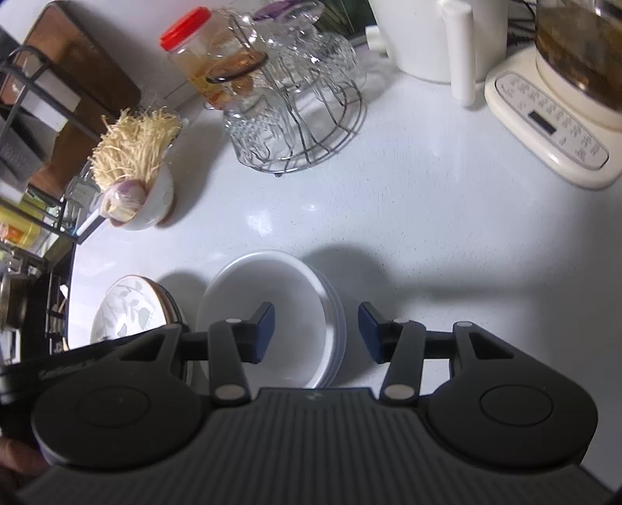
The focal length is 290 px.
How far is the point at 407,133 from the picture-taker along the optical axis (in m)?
0.27

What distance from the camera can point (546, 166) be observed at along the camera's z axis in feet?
0.67

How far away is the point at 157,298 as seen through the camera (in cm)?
24.6

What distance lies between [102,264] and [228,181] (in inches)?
12.16

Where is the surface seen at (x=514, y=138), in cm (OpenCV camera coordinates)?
(20.1, -10.0, 22.5)

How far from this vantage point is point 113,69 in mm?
321

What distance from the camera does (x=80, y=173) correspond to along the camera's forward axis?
0.43 m

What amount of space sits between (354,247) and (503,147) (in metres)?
0.18

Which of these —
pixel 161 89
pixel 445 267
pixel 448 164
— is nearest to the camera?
pixel 445 267

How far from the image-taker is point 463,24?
154 millimetres

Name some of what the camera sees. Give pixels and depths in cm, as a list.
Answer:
- red-lidded jar (210, 70): 21.6 cm

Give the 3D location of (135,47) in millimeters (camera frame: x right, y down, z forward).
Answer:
(-312, -331, 342)

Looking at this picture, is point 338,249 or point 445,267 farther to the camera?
point 338,249

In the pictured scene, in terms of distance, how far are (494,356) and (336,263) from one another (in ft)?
0.62

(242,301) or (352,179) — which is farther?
(352,179)

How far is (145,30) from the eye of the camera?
32.2 cm

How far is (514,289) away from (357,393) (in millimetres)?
197

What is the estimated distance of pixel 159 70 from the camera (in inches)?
15.70
